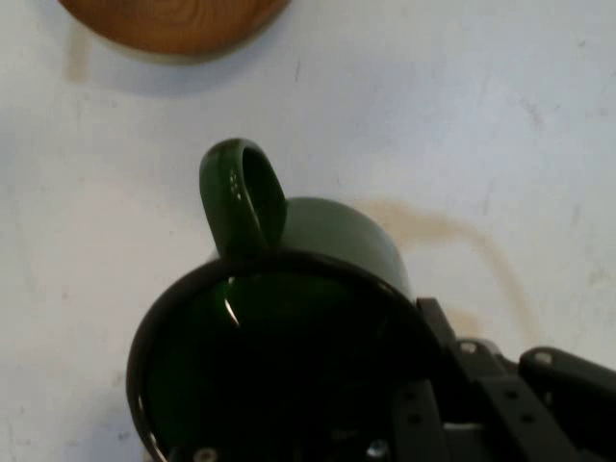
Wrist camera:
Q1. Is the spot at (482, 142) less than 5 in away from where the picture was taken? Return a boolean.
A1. false

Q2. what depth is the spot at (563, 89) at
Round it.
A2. 11 in

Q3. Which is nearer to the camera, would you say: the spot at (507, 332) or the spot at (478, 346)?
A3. the spot at (478, 346)

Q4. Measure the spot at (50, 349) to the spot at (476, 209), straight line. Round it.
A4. 9 in

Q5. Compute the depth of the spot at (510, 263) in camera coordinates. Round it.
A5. 11 in

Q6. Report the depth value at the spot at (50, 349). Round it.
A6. 13 in

